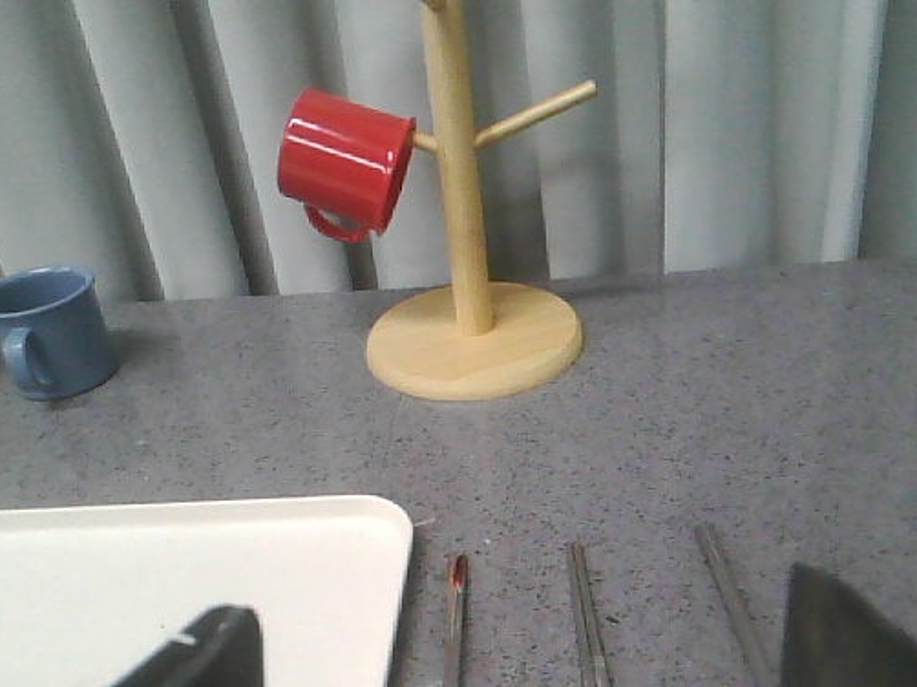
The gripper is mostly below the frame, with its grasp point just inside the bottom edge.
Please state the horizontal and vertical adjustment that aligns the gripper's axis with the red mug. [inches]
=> Left 4.0 inches; up 1.2 inches.
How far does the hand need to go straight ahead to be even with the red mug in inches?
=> 17.1 inches.
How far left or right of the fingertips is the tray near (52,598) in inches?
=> Left 8.8 inches.
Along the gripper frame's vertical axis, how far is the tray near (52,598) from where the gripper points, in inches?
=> Down 6.3 inches.
